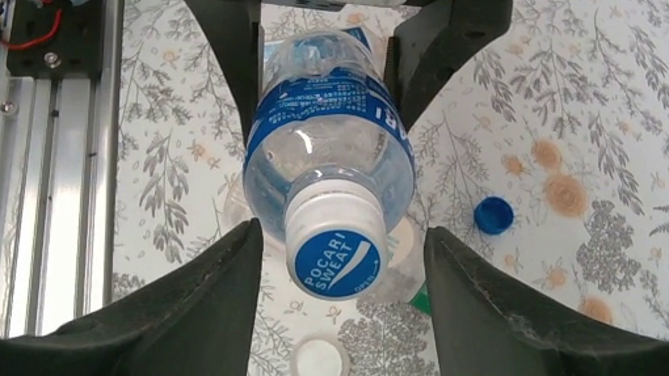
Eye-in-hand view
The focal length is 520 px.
How deep is the white cap at (320, 363) relative to the fingertips, in the gripper's pointing direction?
Answer: 5.0 cm
distance from fingertips to the fitted cap at (336, 258)?
Answer: 0.9 cm
Which way, and how far, should the hand shift sideways to be centered on the white cap at (320, 363)?
Answer: 1.9 cm to the left
